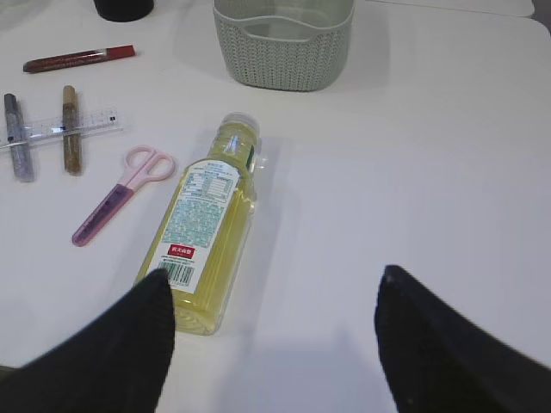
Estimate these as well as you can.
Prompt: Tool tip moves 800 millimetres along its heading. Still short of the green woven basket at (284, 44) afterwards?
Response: No

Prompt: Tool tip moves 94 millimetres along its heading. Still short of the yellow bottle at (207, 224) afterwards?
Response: Yes

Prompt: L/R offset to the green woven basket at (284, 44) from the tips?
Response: Right 0.7 inches

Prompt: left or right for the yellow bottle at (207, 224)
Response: Left

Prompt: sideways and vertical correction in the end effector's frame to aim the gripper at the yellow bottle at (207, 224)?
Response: Left 1.8 inches / down 3.2 inches

